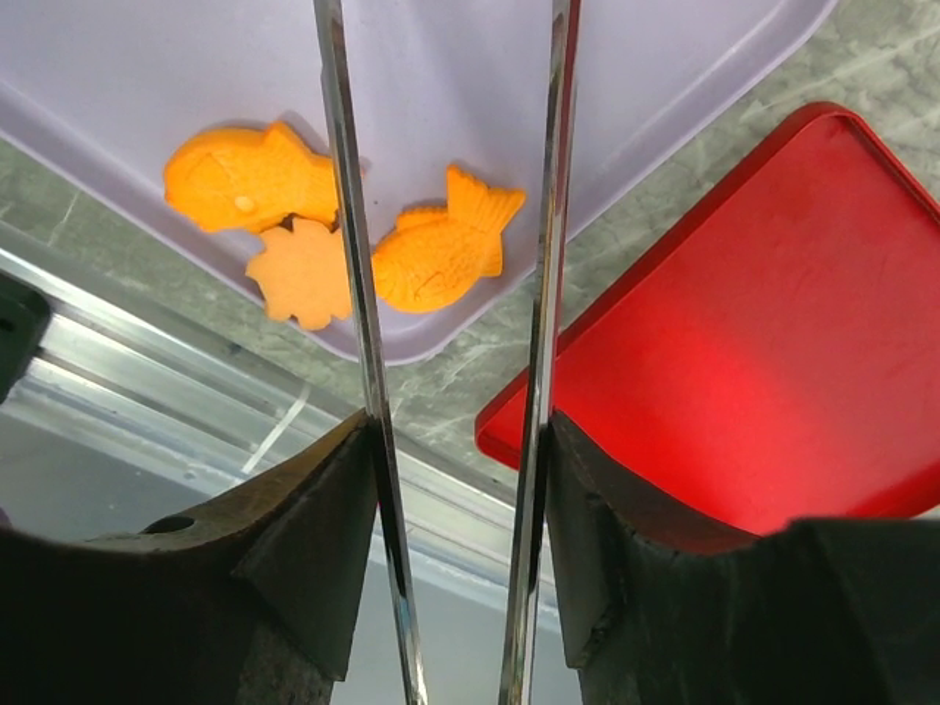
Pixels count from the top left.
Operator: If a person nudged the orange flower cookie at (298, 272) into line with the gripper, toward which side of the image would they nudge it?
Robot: right
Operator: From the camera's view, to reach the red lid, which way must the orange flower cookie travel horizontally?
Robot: right
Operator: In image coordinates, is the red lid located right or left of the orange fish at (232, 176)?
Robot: right
